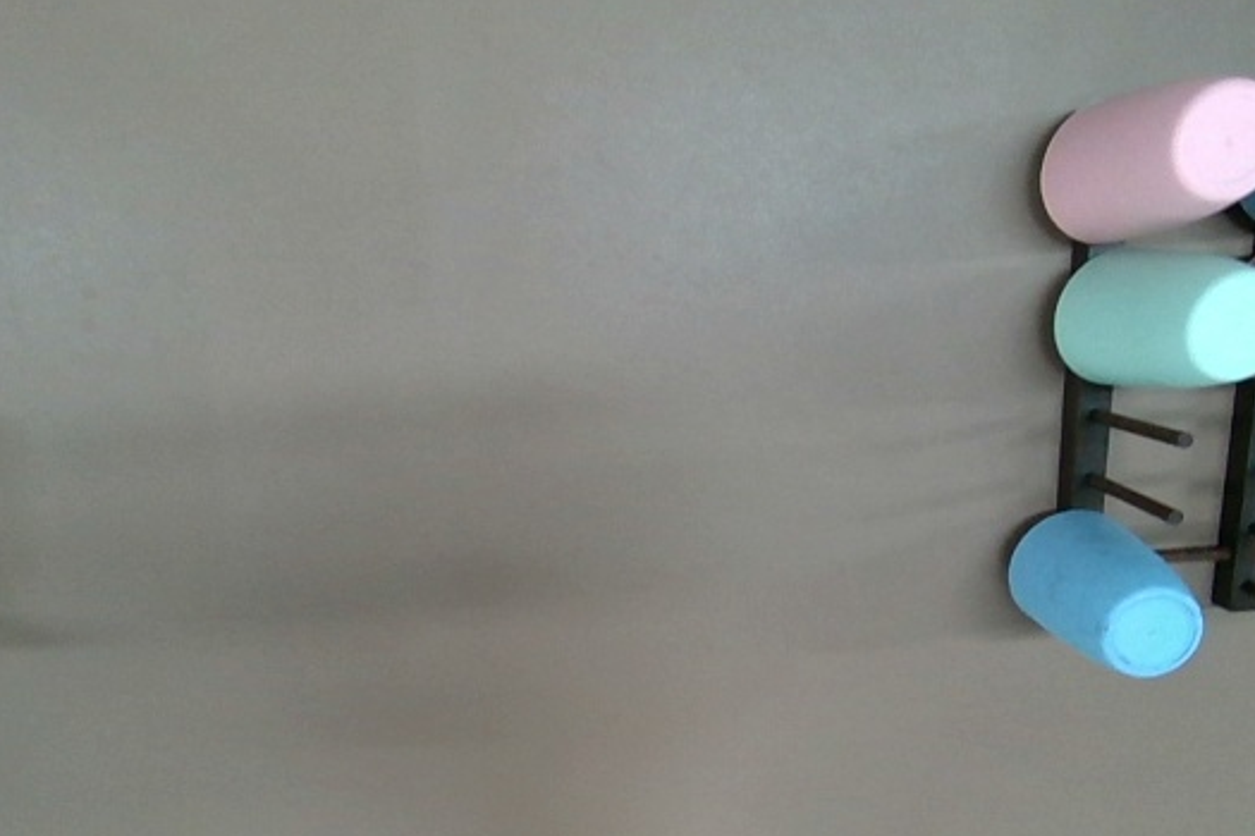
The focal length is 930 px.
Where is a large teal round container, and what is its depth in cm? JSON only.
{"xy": [1151, 318], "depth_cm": 47.2}
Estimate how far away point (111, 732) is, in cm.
65.3
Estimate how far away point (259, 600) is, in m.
0.621
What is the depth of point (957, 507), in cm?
59.5
